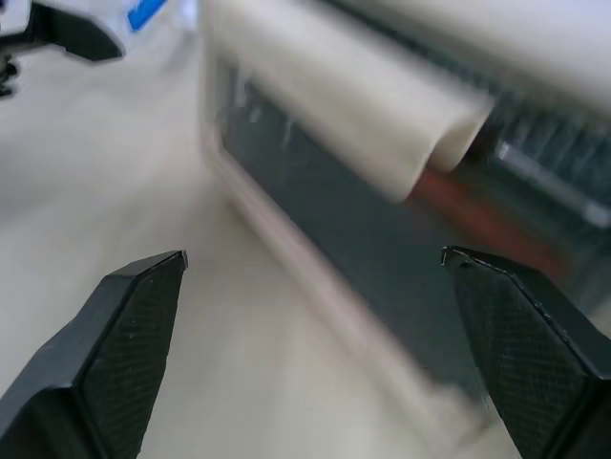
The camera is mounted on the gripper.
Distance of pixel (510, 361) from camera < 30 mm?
no
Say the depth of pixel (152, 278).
Looks like 79 mm.
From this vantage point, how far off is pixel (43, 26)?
Estimated at 237 mm.
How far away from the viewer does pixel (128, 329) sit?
Pixel (128, 329) sits about 67 mm away.
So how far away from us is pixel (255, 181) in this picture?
It's about 249 mm away.
